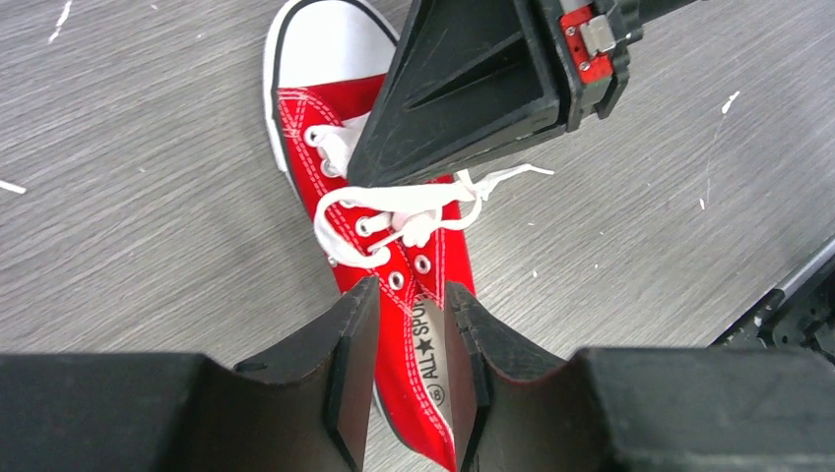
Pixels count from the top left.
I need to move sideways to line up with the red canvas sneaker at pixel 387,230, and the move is 1.1 centimetres to the left.
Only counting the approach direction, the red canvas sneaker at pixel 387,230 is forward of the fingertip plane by 5.2 centimetres.
